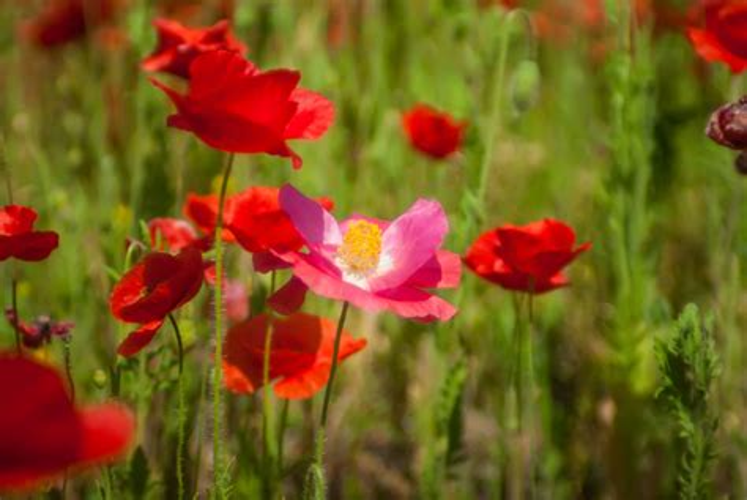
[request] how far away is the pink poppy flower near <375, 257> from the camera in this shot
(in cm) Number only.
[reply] 65.7
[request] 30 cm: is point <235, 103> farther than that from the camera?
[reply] yes
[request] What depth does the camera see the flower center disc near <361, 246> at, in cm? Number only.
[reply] 65.1
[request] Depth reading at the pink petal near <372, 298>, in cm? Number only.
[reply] 60.7
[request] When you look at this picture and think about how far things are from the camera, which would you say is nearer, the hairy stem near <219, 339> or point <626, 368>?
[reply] hairy stem near <219, 339>
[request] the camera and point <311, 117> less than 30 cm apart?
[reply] no
